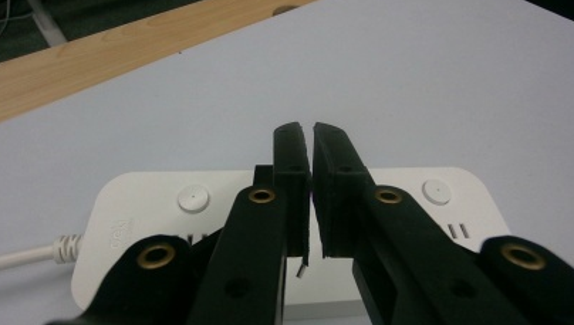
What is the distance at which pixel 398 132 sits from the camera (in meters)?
0.233

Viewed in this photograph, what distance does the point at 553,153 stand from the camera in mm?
234

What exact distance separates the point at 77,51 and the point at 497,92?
37.9 centimetres

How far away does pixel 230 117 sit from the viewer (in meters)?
0.226

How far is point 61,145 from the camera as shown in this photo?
0.648ft

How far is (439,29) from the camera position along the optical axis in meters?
0.324

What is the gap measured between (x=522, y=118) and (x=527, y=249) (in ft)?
0.817

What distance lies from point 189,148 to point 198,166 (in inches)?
0.66

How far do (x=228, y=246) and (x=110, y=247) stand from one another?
3.85 inches

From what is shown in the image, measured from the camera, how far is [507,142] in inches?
9.34

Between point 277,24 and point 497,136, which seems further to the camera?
point 277,24

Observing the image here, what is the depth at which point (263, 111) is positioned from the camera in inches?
9.17

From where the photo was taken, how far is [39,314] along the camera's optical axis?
0.470ft

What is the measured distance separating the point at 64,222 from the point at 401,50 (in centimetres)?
30.0

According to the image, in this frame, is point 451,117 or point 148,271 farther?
point 451,117

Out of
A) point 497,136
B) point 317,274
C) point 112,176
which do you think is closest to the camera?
point 317,274

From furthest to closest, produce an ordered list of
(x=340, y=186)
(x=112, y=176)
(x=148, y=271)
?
(x=112, y=176), (x=340, y=186), (x=148, y=271)

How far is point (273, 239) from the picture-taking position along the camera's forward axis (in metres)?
0.062

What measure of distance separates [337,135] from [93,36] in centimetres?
29.9

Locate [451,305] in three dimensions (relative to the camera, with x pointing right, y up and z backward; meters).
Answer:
(0.026, -0.023, -0.048)

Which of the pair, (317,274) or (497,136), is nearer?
(317,274)

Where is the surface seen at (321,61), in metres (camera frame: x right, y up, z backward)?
(0.031, 0.089, -0.274)

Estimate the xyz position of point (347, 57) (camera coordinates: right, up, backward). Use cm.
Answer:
(5.5, 9.6, -28.1)
